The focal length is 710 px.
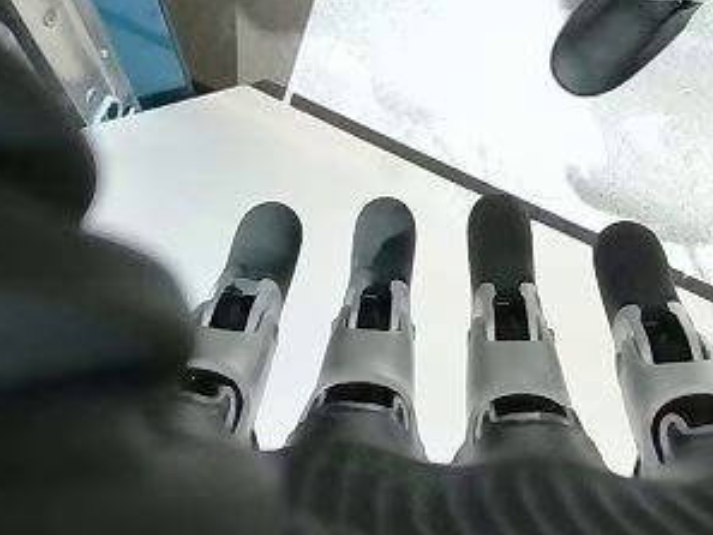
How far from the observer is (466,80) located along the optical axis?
61.5 centimetres

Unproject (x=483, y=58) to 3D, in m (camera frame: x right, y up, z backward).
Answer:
(0.110, 0.182, -0.603)

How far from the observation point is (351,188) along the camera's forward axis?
499mm

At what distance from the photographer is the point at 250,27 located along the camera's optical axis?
2.147 ft

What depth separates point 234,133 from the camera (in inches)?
20.25

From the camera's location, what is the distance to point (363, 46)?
640mm

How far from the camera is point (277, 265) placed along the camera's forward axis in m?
0.12

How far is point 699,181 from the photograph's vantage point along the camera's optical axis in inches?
22.57

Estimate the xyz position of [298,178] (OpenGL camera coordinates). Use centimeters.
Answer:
(-3.9, 6.2, -48.5)

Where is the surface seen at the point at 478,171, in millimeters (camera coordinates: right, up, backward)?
(112, 89, -642)

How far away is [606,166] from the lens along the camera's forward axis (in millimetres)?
597

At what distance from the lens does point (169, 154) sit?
0.46 meters
